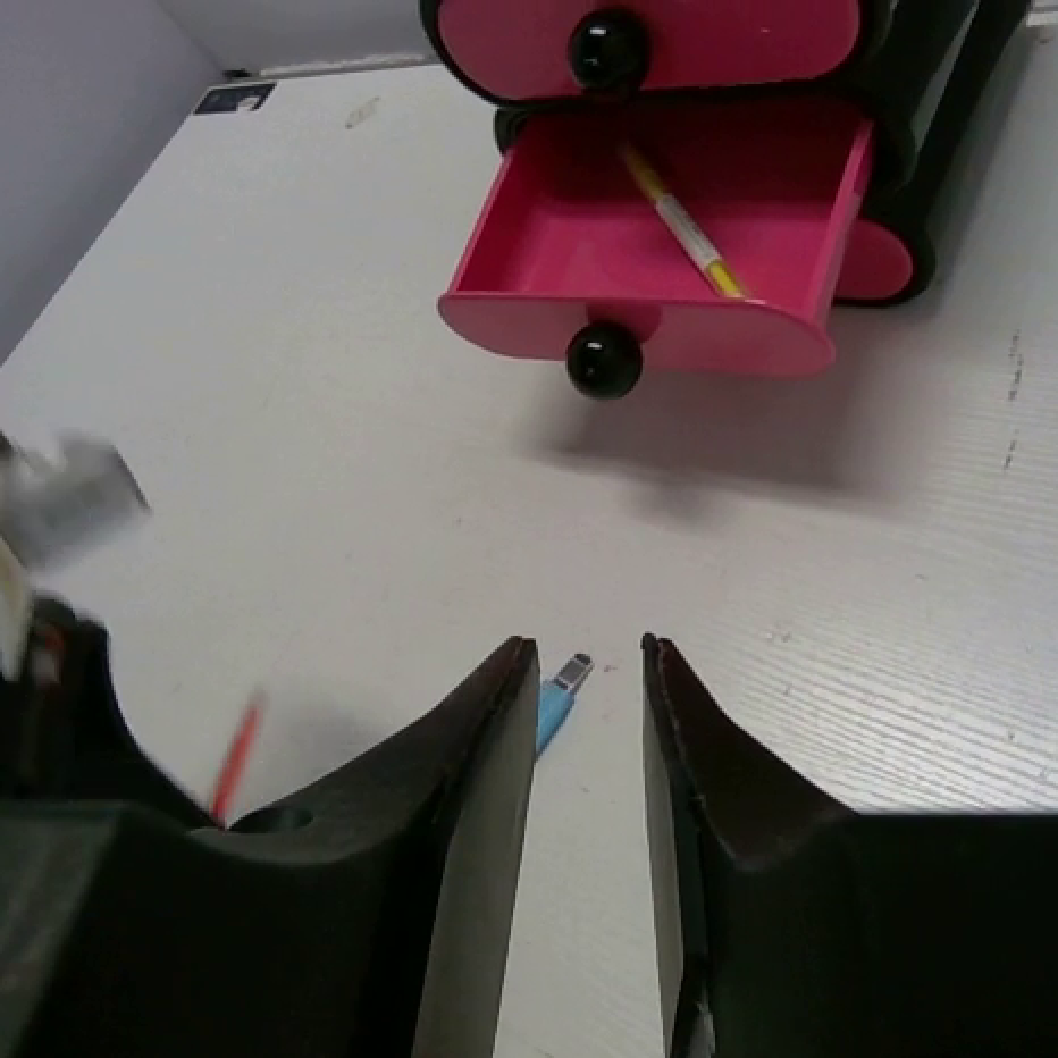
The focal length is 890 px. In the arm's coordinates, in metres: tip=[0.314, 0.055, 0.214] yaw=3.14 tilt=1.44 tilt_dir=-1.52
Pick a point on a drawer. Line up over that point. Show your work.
Drawer: pixel (568, 262)
Spot straight below the gripper: (837, 883)
Gap right in the image ≈ -0.077 m
Gap up in the image ≈ 0.268 m
Image right, in the arm's axes = (cos(yaw), sin(yaw)) = (cos(3.14), sin(3.14)) = (-1.000, 0.002)
Image up, in the arm's axes = (-sin(yaw), cos(yaw)) = (-0.002, -1.000)
Move = gap right * image right + gap up * image up = -0.077 * (-1.000, 0.002) + 0.268 * (-0.002, -1.000) = (0.076, -0.268) m
New position = tip + move = (0.314, 0.055) + (0.076, -0.268) = (0.390, -0.213) m
Length of the move = sqrt(0.076^2 + (-0.268)^2) = 0.279 m
Lined up before the move (within 0.02 m)? 0.279 >= 0.02, so no
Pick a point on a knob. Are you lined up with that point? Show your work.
Knob: pixel (605, 357)
Spot straight below the gripper: (837, 883)
Gap right in the image ≈ -0.048 m
Gap up in the image ≈ 0.180 m
Image right, in the arm's axes = (cos(yaw), sin(yaw)) = (cos(3.14), sin(3.14)) = (-1.000, 0.002)
Image up, in the arm's axes = (-sin(yaw), cos(yaw)) = (-0.002, -1.000)
Move = gap right * image right + gap up * image up = -0.048 * (-1.000, 0.002) + 0.180 * (-0.002, -1.000) = (0.048, -0.180) m
New position = tip + move = (0.314, 0.055) + (0.048, -0.180) = (0.362, -0.125) m
Length of the move = sqrt(0.048^2 + (-0.180)^2) = 0.186 m
Lined up (within 0.02 m)? 0.186 >= 0.02, so no
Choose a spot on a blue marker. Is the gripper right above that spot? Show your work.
Blue marker: pixel (559, 693)
Spot straight below the gripper: (837, 883)
Gap right in the image ≈ -0.108 m
Gap up in the image ≈ 0.085 m
Image right, in the arm's axes = (cos(yaw), sin(yaw)) = (cos(3.14), sin(3.14)) = (-1.000, 0.002)
Image up, in the arm's axes = (-sin(yaw), cos(yaw)) = (-0.002, -1.000)
Move = gap right * image right + gap up * image up = -0.108 * (-1.000, 0.002) + 0.085 * (-0.002, -1.000) = (0.108, -0.085) m
New position = tip + move = (0.314, 0.055) + (0.108, -0.085) = (0.422, -0.030) m
Length of the move = sqrt(0.108^2 + (-0.085)^2) = 0.137 m
Lined up (within 0.02 m)? 0.137 >= 0.02, so no
